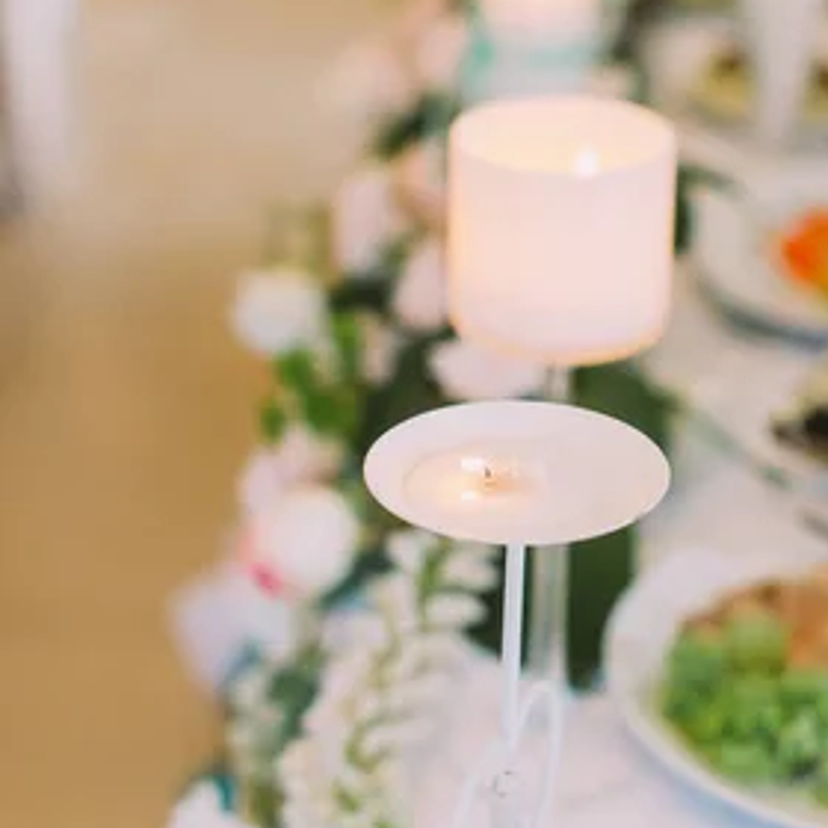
How far is the tall candle holder at <560, 261> from me, looking through this camera? A rough figure will do. -> 1138 millimetres
